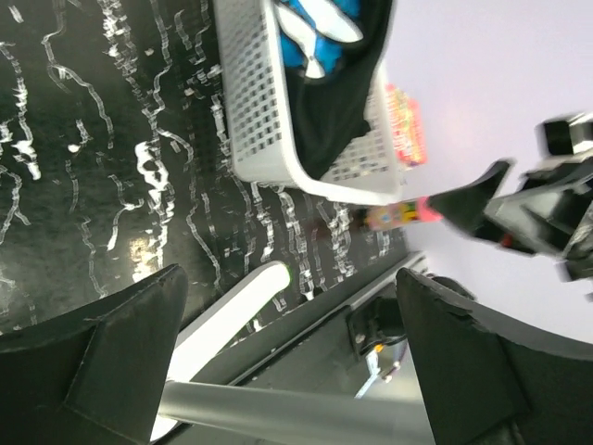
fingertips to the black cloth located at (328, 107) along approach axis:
0.26 meters
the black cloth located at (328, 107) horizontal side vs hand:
Right
